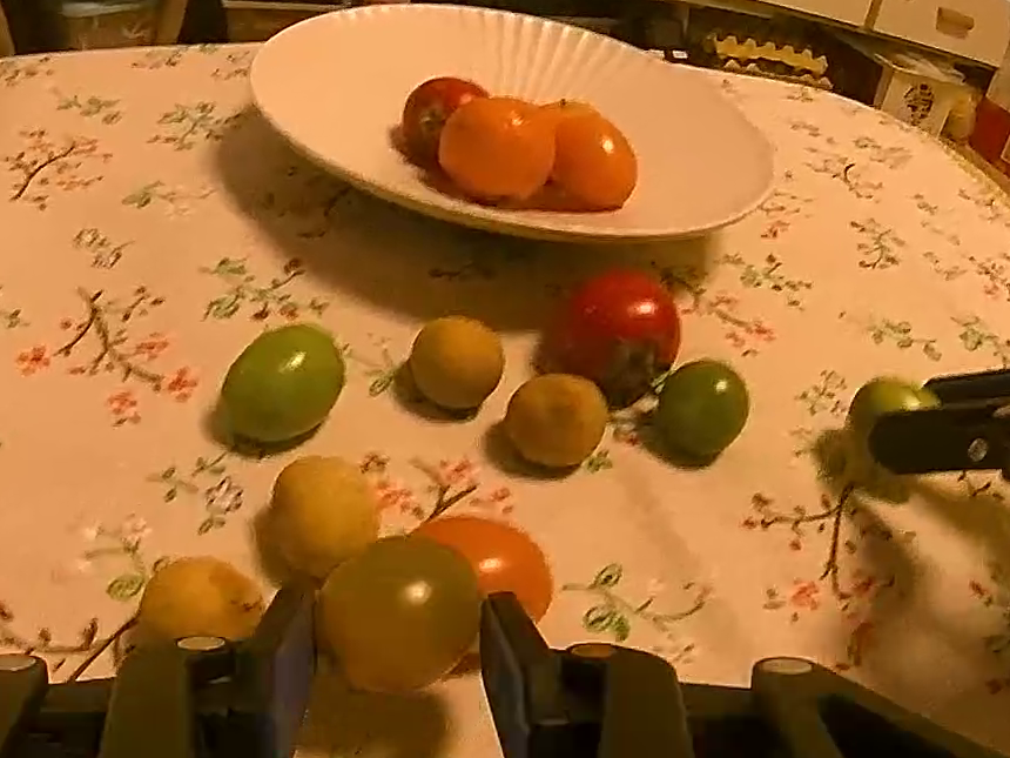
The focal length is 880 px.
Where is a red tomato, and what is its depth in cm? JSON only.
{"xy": [614, 331], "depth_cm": 24.7}
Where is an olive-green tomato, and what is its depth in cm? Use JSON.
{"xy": [282, 384], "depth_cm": 22.4}
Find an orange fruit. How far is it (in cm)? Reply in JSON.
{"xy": [497, 152], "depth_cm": 29.9}
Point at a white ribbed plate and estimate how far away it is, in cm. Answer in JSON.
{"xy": [335, 82], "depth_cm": 35.3}
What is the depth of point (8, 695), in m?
0.086
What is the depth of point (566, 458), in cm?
23.1
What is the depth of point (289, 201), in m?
0.319
